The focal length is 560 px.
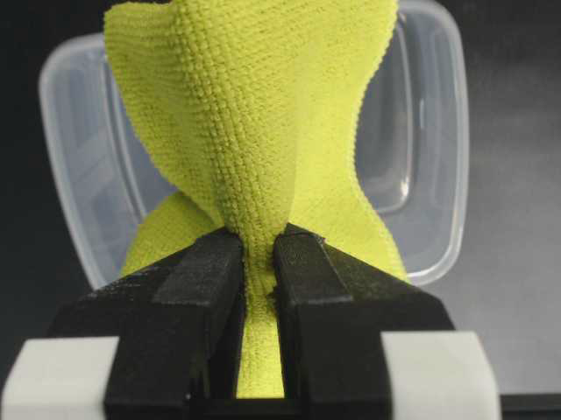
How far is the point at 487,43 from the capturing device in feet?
1.042

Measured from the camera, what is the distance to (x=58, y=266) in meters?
0.356

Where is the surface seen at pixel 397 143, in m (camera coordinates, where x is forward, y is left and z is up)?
(0.323, -0.074, 0.036)

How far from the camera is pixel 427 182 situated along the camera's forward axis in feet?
1.047

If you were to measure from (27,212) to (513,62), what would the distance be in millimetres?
304

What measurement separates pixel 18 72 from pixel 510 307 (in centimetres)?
33.7

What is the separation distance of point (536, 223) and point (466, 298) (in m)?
0.065

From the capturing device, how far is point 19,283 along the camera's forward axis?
360 mm

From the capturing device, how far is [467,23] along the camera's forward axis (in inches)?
12.39

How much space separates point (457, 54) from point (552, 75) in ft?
0.224

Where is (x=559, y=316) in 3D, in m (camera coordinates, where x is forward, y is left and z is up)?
(0.362, -0.189, -0.072)

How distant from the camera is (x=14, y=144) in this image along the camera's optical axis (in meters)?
0.333

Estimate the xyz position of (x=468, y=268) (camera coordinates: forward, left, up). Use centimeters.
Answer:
(35.6, -12.7, -4.0)

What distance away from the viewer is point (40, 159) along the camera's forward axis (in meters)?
0.335

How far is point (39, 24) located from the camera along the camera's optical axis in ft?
1.027

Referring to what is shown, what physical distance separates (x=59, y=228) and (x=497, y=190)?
0.892ft

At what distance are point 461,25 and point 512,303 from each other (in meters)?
0.179

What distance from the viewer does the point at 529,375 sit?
1.233 feet
